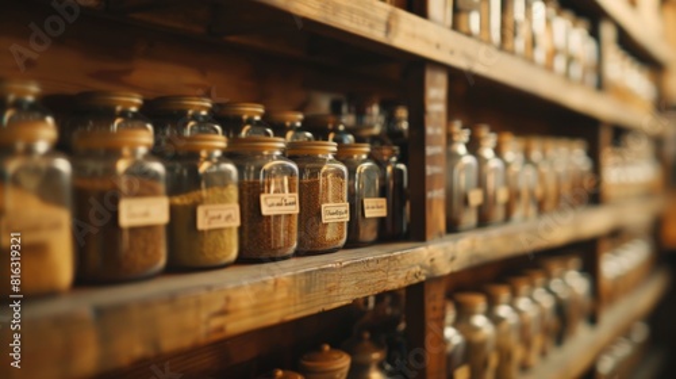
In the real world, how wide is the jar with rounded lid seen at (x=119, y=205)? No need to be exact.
Approximately 8 centimetres.
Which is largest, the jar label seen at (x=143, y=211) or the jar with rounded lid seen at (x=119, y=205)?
The jar with rounded lid.
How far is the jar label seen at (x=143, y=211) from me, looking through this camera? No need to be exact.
Approximately 81 centimetres.
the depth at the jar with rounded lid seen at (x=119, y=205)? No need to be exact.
Approximately 79 centimetres.
